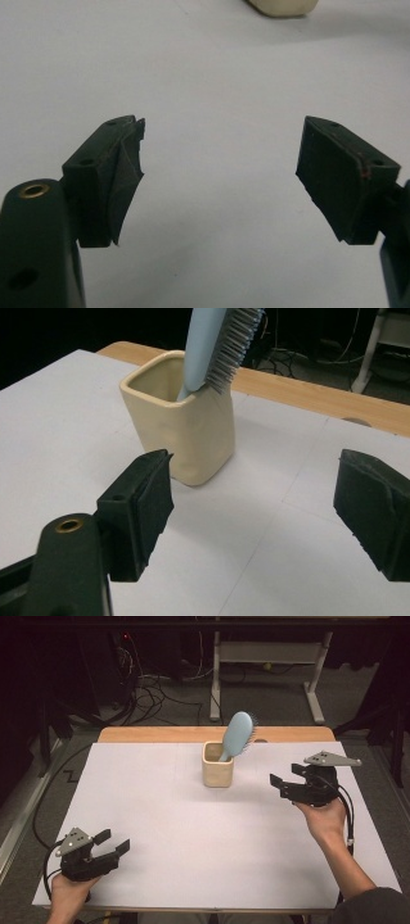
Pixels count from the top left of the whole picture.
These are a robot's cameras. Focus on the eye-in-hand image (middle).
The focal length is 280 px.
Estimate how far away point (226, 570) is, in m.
0.233
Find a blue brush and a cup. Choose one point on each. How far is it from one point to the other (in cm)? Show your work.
Blue brush: pixel (208, 341), depth ≈ 17.9 cm
Cup: pixel (181, 426), depth ≈ 23.1 cm
Gap in the image plane ≈ 5.5 cm
Depth gap = 23.1 − 17.9 = 5.2 cm
Distance = √(gap in the image plane² + depth gap²) = √(5.5² + 5.2²) = 7.6 cm
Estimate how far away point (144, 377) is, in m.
0.269
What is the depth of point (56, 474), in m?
0.327
